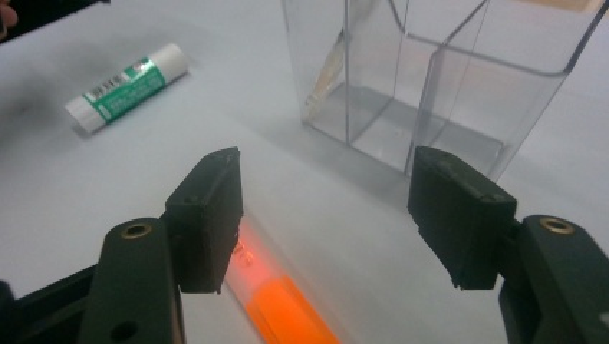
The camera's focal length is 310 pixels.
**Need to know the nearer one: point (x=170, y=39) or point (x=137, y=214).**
Point (x=137, y=214).

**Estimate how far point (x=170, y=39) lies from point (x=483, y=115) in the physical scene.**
Approximately 30.6 cm.

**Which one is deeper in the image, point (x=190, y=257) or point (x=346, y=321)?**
Point (x=346, y=321).

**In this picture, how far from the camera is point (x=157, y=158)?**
Approximately 21.6 cm.

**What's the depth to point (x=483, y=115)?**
Approximately 12.5 cm.

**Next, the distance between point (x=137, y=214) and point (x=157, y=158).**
Approximately 4.4 cm.

